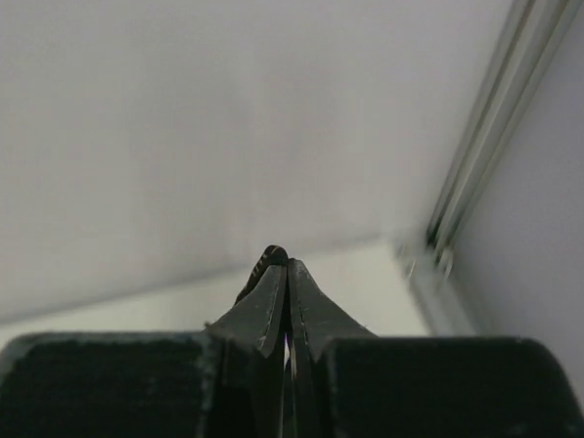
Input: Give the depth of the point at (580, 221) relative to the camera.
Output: The depth is 31.0 centimetres.
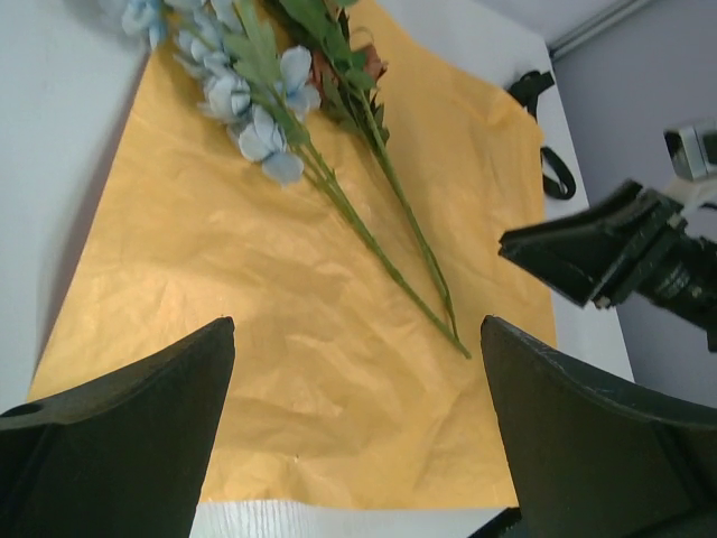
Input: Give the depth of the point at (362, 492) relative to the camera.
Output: The depth is 34.7 centimetres.
